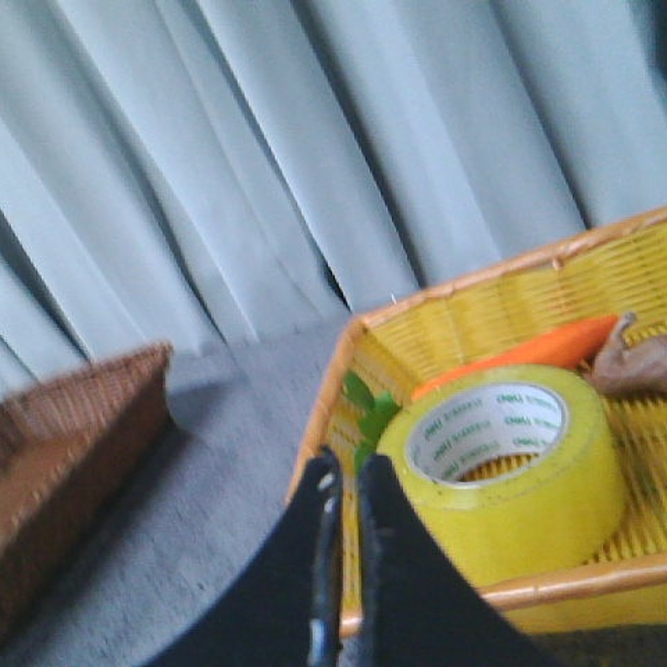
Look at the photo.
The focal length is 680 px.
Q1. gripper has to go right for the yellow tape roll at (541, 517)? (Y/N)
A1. Y

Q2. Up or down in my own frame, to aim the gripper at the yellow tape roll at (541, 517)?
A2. down

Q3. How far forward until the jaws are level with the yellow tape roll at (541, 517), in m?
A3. approx. 0.139 m

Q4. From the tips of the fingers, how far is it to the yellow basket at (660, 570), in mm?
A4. approx. 141 mm

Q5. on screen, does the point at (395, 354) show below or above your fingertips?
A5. above

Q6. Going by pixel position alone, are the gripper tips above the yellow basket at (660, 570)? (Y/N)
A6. Y

